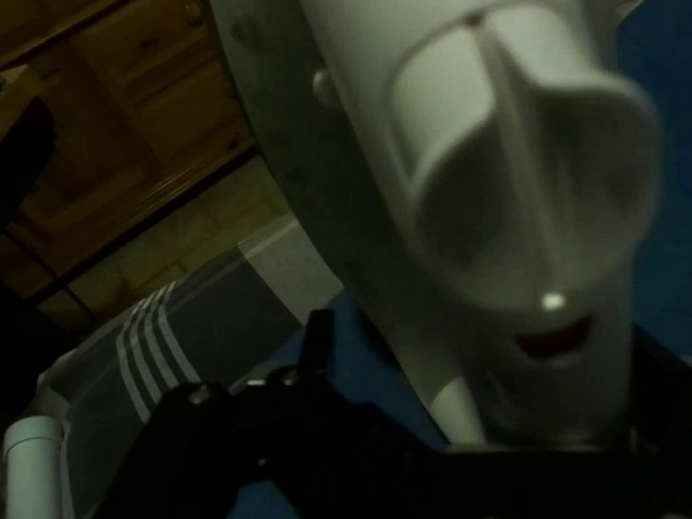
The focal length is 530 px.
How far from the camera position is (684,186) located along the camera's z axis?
8.82 inches

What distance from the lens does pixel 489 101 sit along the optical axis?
2.61 inches

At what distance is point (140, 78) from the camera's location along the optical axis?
4.587ft

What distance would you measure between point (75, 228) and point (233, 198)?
17.19 inches

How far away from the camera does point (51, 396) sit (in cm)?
35.8

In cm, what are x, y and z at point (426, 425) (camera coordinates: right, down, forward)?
(3.0, 6.3, 19.8)

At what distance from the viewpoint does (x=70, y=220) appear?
1.486 m

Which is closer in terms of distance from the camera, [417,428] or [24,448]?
[417,428]

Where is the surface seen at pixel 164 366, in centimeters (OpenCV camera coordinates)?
(-10.1, 6.0, 30.0)

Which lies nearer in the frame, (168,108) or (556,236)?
(556,236)

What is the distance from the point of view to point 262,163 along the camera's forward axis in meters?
1.646

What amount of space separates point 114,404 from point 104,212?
136.2cm

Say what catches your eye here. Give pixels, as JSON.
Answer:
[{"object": "iron", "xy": [538, 216]}]

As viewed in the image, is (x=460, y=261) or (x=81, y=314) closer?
(x=460, y=261)

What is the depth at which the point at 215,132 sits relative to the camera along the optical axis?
1.589 m

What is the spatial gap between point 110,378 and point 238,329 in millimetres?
85

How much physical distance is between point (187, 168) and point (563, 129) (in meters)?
1.629

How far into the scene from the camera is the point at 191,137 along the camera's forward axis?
5.103 feet
